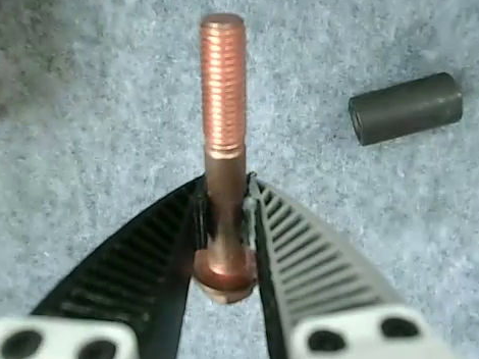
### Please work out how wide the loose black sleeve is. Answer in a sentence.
The physical width of the loose black sleeve comes out to 1.7cm.

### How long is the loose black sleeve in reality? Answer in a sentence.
Judging from the image, the loose black sleeve is about 3.6cm long.

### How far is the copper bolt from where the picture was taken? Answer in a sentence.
The picture puts the copper bolt at a depth of 10.6cm.

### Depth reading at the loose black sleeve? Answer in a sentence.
From the viewpoint of this photo, the loose black sleeve is 15.4cm away.

